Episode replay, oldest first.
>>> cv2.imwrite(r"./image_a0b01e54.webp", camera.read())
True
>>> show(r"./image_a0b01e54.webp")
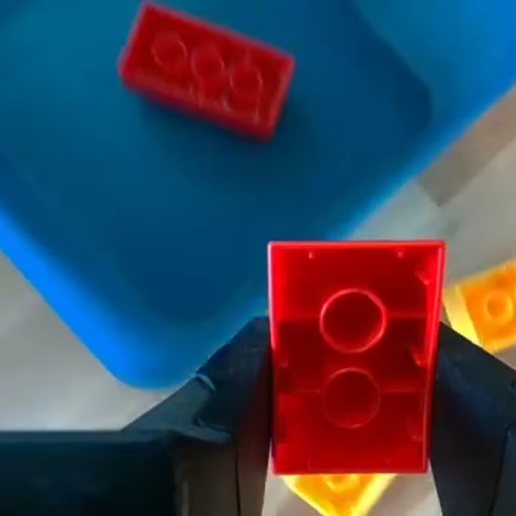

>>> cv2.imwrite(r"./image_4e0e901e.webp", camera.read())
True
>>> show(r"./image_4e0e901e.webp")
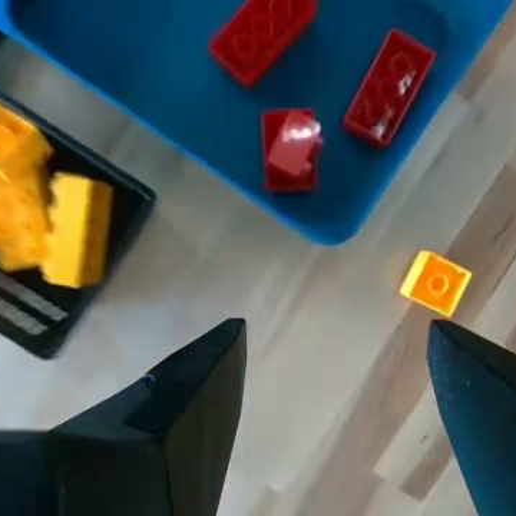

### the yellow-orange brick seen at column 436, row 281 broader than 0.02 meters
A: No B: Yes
B

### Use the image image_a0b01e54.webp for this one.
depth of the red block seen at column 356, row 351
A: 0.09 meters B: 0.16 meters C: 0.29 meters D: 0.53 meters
A

